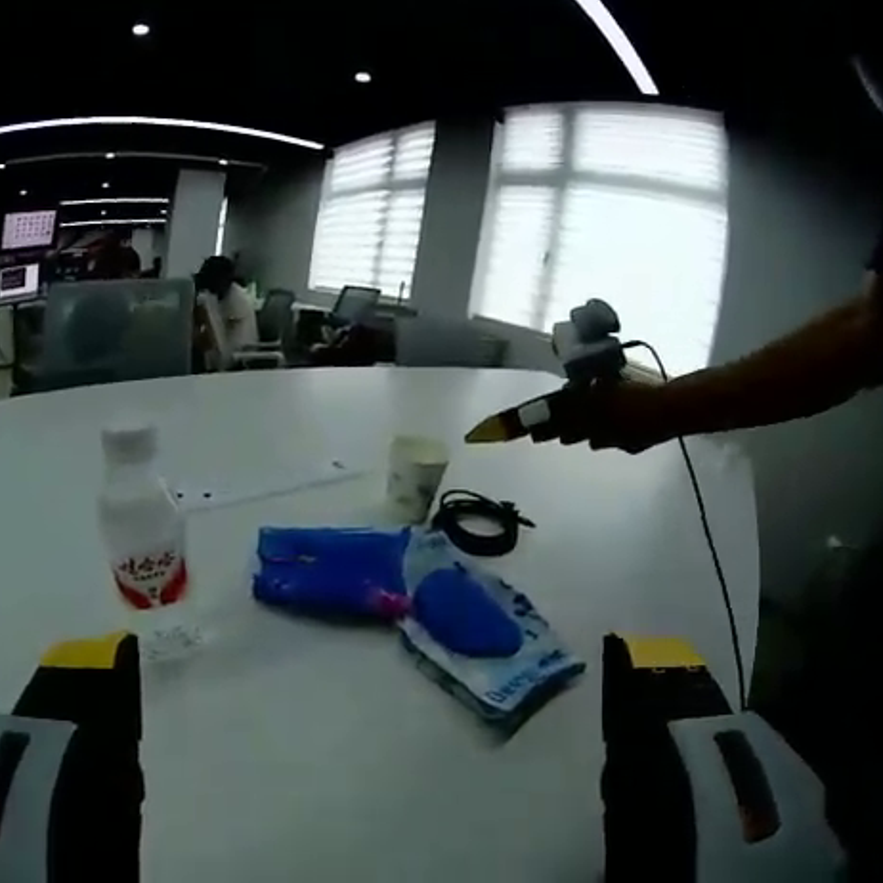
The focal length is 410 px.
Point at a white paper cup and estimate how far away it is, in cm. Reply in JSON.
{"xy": [413, 482], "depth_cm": 46.1}
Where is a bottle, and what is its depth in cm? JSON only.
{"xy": [142, 520], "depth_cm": 19.8}
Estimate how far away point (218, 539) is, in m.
0.375
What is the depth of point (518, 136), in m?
2.127
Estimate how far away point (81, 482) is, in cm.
41.4
